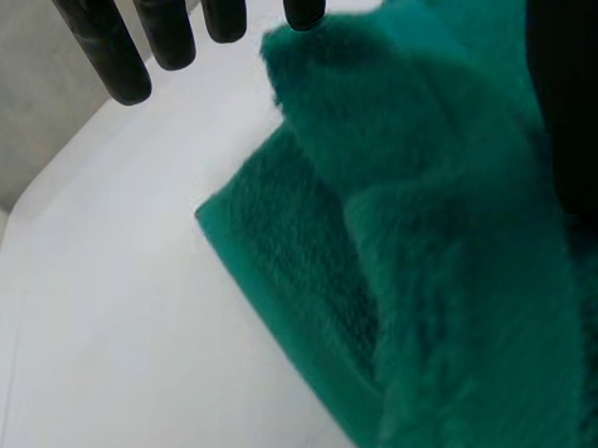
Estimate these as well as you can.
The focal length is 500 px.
the camera and point (x=20, y=73) less than 100 cm apart?
A: Yes
B: No
-> A
Depth comparison between point (x=307, y=423) and point (x=251, y=379): which is farther?
A: point (x=251, y=379)
B: point (x=307, y=423)
-> A
does point (x=219, y=62) sit closer to the lens than point (x=118, y=410) does
A: No
B: Yes
-> A
Give me the depth of point (x=174, y=290).
A: 11 cm
B: 6 cm
C: 22 cm
-> C
Find the real distance, not the image one, between point (x=174, y=290) and point (x=251, y=379).
A: 5 cm
B: 3 cm
C: 11 cm
D: 8 cm
-> D
point (x=287, y=385) further than 20 cm from cam
A: No
B: Yes
-> A
what's the real distance point (x=219, y=62) to point (x=307, y=423)
A: 64 cm
B: 30 cm
-> B
